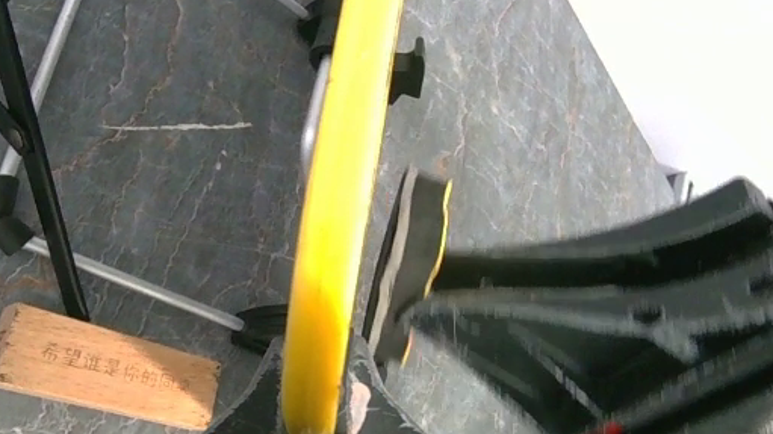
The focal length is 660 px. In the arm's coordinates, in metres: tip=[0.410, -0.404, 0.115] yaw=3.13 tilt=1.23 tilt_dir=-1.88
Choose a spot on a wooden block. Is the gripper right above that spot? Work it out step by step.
Wooden block: at (100, 365)
Spot straight below the gripper: (143, 374)
Error right in the image ≈ -0.015 m
Error up in the image ≈ 0.003 m
Image right, in the arm's axes = (cos(yaw), sin(yaw)) = (cos(3.13), sin(3.13)) = (-1.000, 0.012)
Image up, in the arm's axes = (-sin(yaw), cos(yaw)) = (-0.012, -1.000)
Move = error right · image right + error up · image up = -0.015 · (-1.000, 0.012) + 0.003 · (-0.012, -1.000) = (0.015, -0.003) m
Goal = tip + move = (0.410, -0.404) + (0.015, -0.003) = (0.425, -0.407) m
Distance to move = √(0.015² + (-0.003)²) = 0.015 m
Lined up (within 0.02 m)? 0.015 < 0.02, so yes
